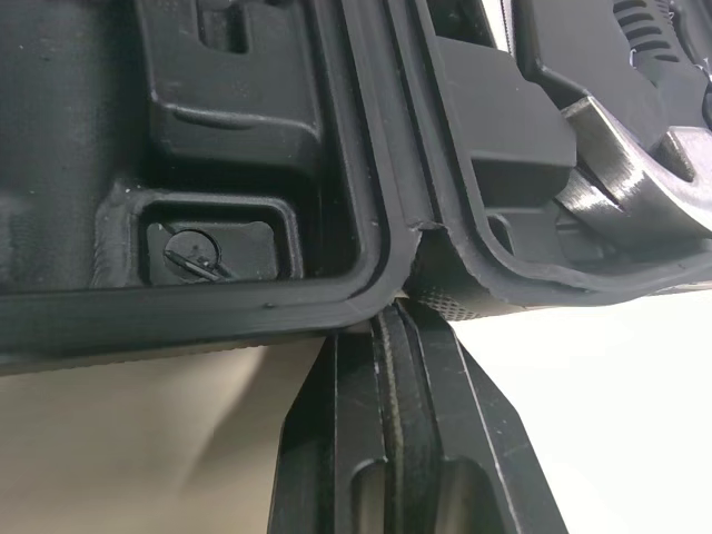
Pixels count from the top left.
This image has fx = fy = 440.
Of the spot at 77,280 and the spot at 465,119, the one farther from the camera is the spot at 465,119.
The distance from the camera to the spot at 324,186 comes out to 8.0 centimetres.
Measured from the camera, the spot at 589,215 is 11.8 centimetres away.
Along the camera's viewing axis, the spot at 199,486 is 8.4 centimetres out.
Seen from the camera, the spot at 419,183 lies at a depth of 7.9 centimetres.
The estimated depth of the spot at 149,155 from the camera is 7.3 centimetres.
